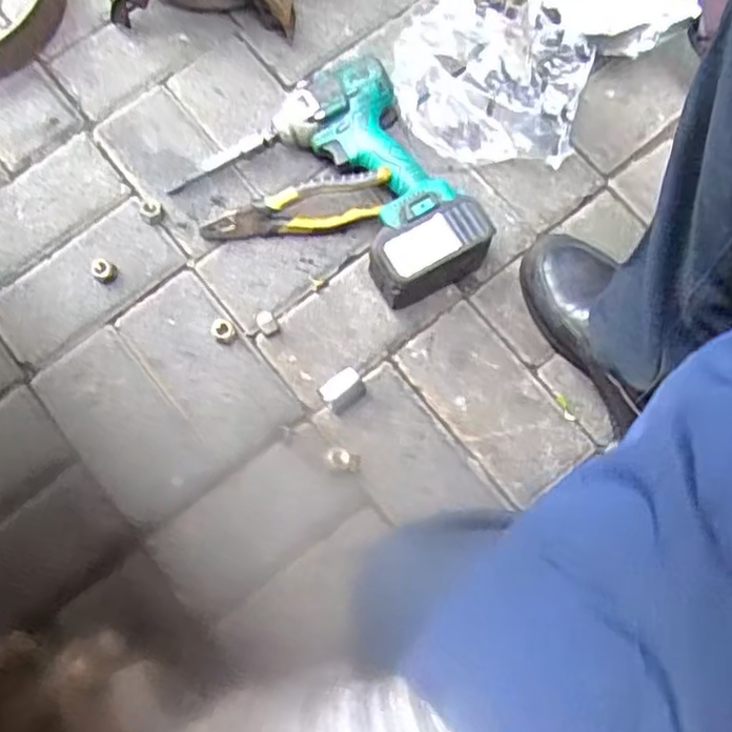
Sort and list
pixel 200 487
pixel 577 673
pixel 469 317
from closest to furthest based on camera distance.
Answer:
pixel 577 673, pixel 200 487, pixel 469 317

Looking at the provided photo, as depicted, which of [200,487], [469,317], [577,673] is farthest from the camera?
[469,317]

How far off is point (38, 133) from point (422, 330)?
18.71 inches

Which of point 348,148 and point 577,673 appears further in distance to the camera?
point 348,148

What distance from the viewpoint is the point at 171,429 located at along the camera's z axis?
679mm

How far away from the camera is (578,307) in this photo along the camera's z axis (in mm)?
683

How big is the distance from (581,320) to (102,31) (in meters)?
0.622

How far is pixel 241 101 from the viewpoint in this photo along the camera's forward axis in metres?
0.783

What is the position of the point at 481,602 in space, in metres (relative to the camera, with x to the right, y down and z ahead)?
(0.036, 0.074, 0.224)

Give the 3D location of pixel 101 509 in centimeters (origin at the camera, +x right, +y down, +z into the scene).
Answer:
(-24.6, 13.3, 65.1)

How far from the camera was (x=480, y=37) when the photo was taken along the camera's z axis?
797 mm

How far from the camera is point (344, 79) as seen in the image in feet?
2.371

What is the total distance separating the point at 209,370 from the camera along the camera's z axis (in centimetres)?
69.9

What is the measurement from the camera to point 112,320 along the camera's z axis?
721mm

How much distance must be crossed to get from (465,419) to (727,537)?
0.499 meters

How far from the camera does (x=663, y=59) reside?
2.659 ft

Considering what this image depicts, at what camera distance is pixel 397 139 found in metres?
0.759

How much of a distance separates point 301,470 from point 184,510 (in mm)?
116

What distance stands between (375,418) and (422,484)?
78 mm

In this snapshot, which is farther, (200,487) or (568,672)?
(200,487)

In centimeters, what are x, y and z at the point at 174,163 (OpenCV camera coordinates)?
(-20.7, -21.8, 76.3)

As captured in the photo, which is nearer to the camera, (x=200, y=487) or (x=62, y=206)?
(x=200, y=487)

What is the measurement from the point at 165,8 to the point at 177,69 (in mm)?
69
